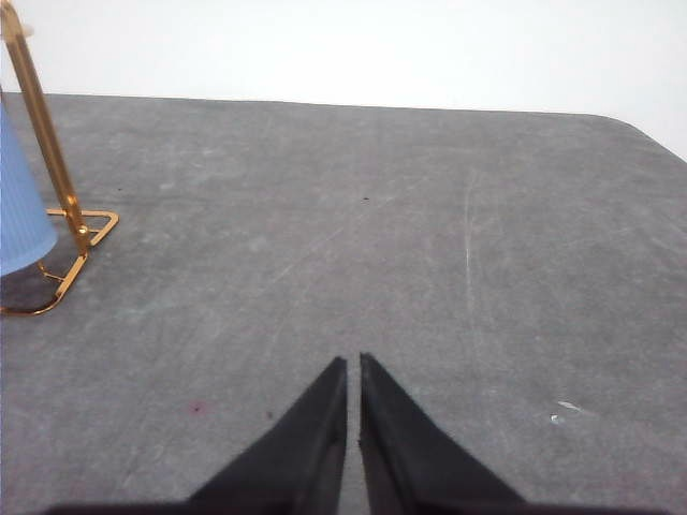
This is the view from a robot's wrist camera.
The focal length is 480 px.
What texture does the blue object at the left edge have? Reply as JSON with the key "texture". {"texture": "ribbed"}
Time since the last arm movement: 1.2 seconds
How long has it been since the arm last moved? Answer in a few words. 1.2 seconds
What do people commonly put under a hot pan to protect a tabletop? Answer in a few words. A trivet or heat mat
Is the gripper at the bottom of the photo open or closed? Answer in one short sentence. The gripper is almost fully closed, with only a narrow gap between its fingers.
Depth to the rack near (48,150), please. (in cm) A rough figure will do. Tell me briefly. About 31 cm from the camera.
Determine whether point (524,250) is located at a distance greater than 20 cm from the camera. Yes
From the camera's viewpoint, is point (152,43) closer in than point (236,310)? No
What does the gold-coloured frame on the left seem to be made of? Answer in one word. Metal
